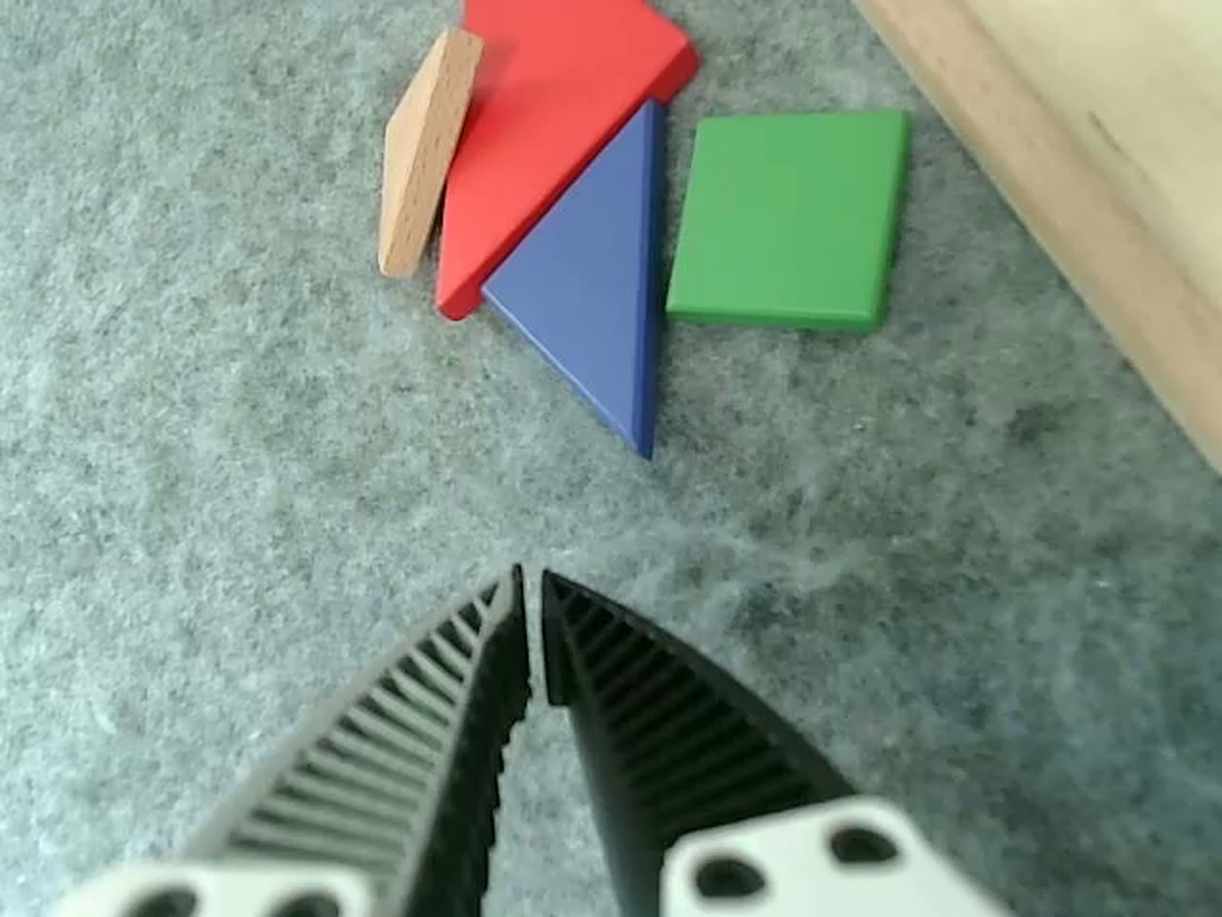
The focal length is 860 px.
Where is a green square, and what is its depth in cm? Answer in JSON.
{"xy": [791, 209], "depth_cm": 14.2}
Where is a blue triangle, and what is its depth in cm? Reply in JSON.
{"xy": [575, 285], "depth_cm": 15.6}
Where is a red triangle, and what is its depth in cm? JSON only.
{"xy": [569, 67], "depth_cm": 16.2}
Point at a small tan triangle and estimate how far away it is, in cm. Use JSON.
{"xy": [426, 123], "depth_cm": 16.0}
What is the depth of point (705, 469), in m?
0.149
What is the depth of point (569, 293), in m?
0.156
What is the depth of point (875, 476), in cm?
13.8
